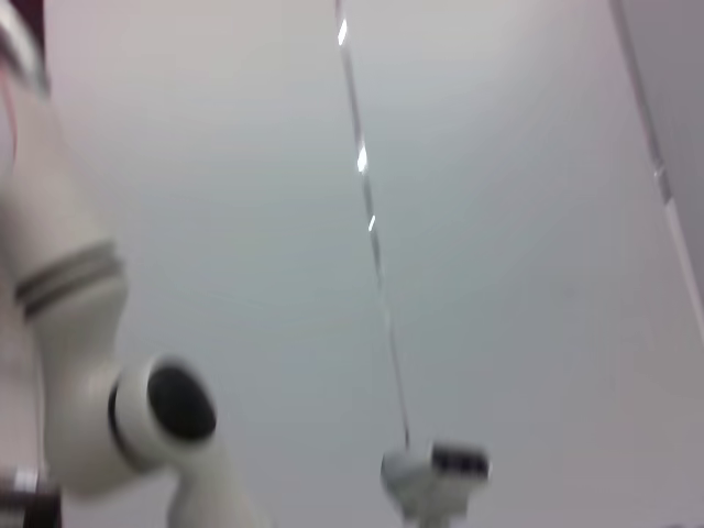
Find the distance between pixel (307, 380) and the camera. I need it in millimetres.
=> 822 millimetres
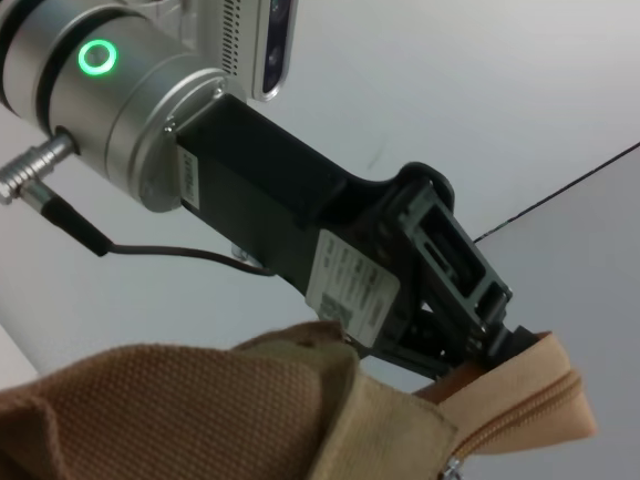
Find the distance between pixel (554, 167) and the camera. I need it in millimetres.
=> 776 millimetres
